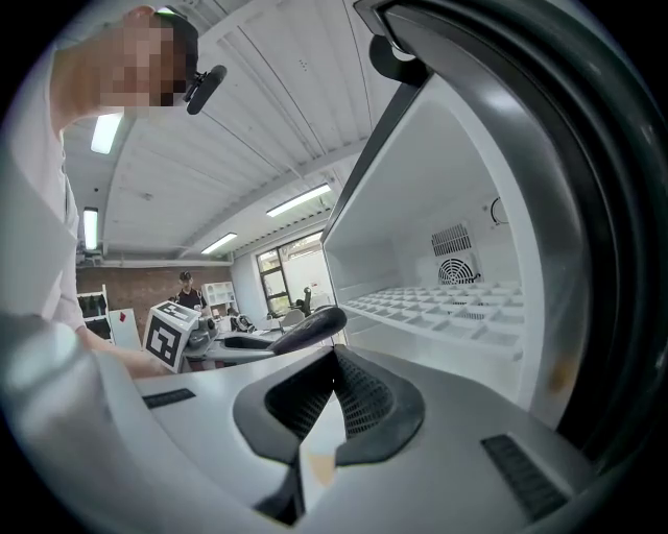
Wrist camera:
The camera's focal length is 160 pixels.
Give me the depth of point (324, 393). 3.5 inches
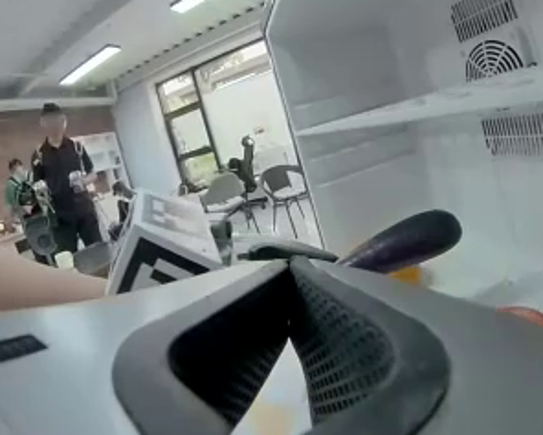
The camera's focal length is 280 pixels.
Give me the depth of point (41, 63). 99.3 inches
